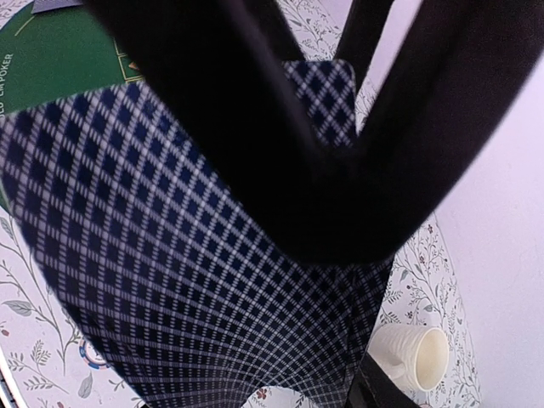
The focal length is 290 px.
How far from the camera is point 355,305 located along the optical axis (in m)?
0.061

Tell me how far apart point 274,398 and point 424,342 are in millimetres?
226

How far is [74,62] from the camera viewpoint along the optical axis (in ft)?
0.907

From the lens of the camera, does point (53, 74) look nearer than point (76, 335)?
No

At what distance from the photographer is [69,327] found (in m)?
0.209

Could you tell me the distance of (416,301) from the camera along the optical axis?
435 millimetres

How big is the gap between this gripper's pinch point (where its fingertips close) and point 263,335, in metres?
0.036

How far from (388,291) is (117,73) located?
1.603 ft

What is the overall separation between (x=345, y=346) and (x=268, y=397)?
28.2 cm

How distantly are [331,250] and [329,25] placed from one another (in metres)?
0.683

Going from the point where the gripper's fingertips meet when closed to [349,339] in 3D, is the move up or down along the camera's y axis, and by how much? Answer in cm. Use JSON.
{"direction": "up", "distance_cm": 1.8}

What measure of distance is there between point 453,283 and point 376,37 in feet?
1.960

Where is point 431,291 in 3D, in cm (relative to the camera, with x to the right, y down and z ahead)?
(29.0, 16.3, 46.2)

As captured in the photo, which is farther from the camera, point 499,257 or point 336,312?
point 499,257

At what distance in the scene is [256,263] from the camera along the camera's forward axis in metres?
0.056

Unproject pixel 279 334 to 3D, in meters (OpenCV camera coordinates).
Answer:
(0.001, 0.032, 0.066)

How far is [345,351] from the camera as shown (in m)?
0.066

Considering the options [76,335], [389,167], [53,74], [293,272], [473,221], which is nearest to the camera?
[389,167]

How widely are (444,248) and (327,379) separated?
0.560 m

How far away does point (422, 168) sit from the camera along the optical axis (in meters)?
0.029

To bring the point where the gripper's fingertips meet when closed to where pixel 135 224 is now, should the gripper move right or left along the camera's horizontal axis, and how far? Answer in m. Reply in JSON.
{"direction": "left", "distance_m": 0.023}

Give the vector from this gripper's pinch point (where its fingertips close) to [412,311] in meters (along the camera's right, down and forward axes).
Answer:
(0.231, 0.131, 0.330)

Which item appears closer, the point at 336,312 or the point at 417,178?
the point at 417,178

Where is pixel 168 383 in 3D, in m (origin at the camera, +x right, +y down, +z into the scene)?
(-0.023, 0.039, 0.051)

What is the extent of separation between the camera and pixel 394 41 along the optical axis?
1.614 ft

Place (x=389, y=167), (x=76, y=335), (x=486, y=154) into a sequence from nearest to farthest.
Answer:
(x=389, y=167), (x=76, y=335), (x=486, y=154)

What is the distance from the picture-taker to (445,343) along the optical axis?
324 mm
